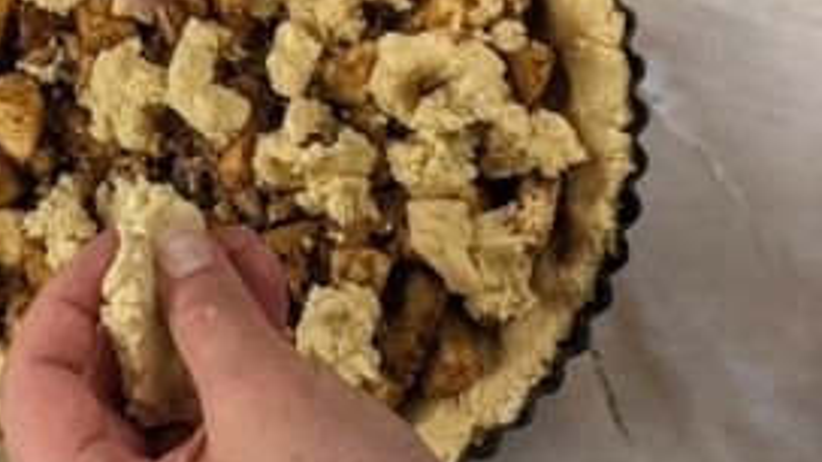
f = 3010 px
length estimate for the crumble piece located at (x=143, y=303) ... 6.2 cm
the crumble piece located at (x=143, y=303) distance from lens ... 75.7 cm
